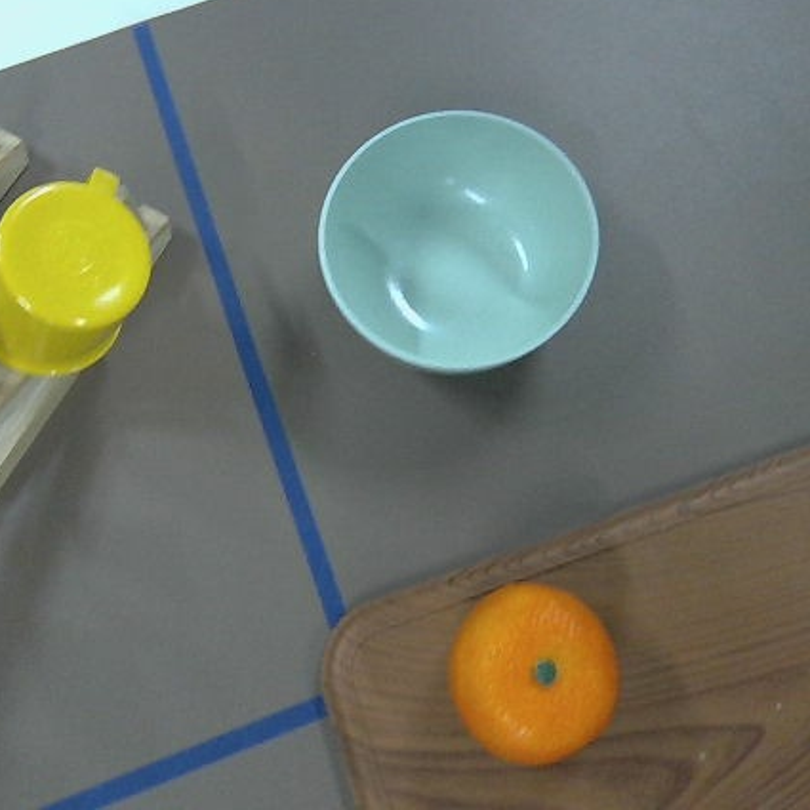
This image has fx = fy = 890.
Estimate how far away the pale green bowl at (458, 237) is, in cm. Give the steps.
True size ≈ 13.5 cm
Edges: (335, 302), (582, 178)
Size in the image = √((582 - 335)² + (302 - 178)²) = 276 px
Depth = focal length × true size / size in the image = 890 × 13.5 / 276 = 43.5 cm
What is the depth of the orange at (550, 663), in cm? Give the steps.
True size ≈ 6.9 cm
Edges: (457, 710), (607, 635)
Size in the image = √((607 - 457)² + (710 - 635)²) = 168 px
Depth = focal length × true size / size in the image = 890 × 6.9 / 168 = 36.6 cm
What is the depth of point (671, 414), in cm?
45.1
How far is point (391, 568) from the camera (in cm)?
43.3
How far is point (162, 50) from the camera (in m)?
0.536
